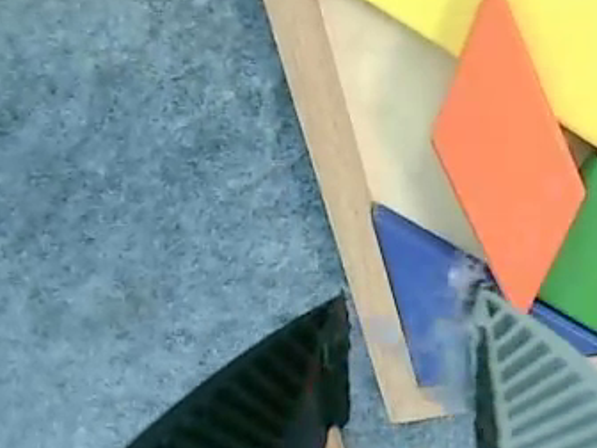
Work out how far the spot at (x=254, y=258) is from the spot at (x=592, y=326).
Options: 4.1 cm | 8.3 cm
8.3 cm
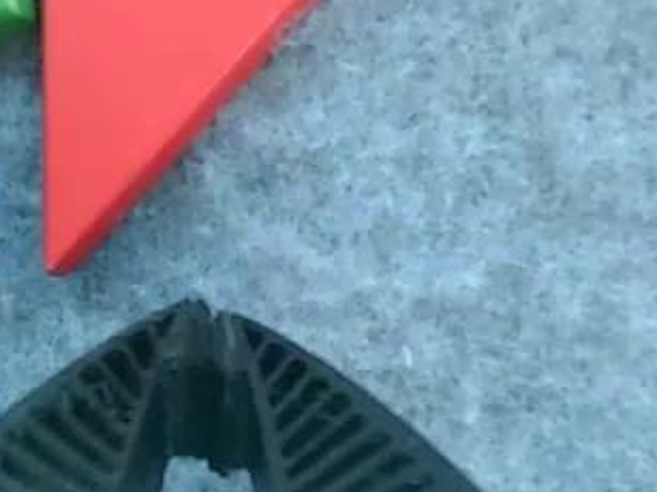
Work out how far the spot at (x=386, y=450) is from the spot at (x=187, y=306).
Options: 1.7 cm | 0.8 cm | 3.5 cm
3.5 cm
